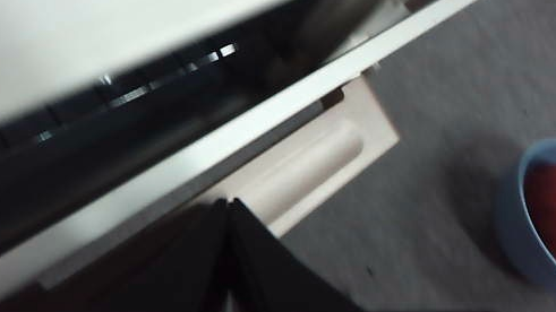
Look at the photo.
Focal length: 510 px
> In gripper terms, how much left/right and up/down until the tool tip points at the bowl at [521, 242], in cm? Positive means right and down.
21.0, 14.4
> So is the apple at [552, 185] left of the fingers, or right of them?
right
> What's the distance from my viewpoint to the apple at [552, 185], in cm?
37.3
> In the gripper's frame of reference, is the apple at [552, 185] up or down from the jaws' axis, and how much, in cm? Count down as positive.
10.9
